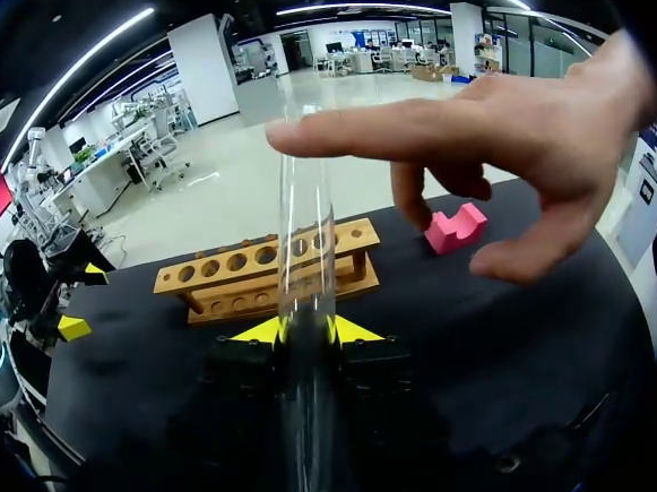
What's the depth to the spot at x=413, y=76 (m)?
Maybe 4.505 m.
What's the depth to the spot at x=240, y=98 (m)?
Maybe 2.936 m.
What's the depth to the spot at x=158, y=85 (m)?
Maybe 3.625 m.
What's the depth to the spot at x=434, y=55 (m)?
Maybe 4.239 m.
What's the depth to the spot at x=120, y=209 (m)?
Maybe 2.268 m.
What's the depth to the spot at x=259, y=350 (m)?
Maybe 0.076 m.
